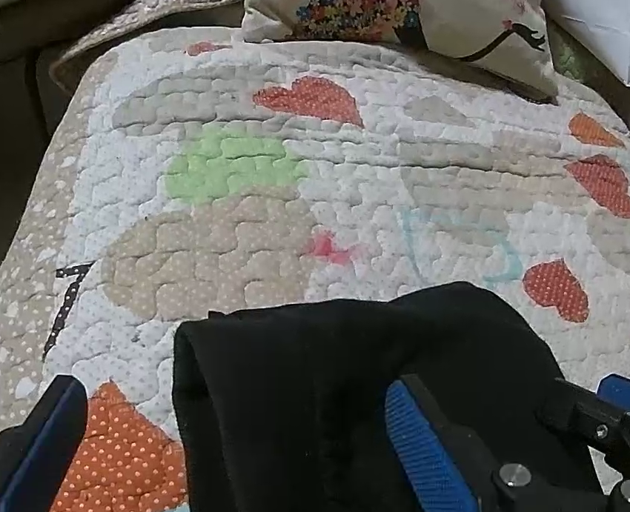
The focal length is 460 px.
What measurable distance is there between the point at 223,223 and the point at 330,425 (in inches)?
6.46

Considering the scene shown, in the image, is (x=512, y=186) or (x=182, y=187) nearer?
(x=182, y=187)

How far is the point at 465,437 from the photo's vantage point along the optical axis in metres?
0.089

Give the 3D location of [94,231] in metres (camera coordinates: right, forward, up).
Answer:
(-0.137, 0.261, 0.016)

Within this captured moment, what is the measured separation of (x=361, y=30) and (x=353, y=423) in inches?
16.44

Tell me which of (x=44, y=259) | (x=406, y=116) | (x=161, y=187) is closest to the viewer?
(x=44, y=259)

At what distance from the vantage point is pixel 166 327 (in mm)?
224

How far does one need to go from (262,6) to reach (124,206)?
29.2 centimetres

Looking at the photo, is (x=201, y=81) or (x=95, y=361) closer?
(x=95, y=361)

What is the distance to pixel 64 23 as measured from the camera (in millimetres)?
411

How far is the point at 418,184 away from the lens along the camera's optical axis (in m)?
0.350

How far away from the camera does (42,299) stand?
231mm

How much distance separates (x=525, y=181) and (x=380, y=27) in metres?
0.215

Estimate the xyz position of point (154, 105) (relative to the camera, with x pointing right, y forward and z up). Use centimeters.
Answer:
(-13.0, 34.7, 12.6)

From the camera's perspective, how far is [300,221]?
291 mm

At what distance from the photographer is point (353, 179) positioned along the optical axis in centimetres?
33.3

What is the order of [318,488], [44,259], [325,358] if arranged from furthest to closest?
[44,259], [325,358], [318,488]

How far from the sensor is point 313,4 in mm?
422

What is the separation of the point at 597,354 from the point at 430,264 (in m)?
0.148

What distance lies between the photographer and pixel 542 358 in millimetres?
197

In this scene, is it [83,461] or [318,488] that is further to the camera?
[83,461]

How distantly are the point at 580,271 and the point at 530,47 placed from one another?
0.276 m

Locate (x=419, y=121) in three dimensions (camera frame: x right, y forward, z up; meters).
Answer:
(0.095, 0.386, 0.117)
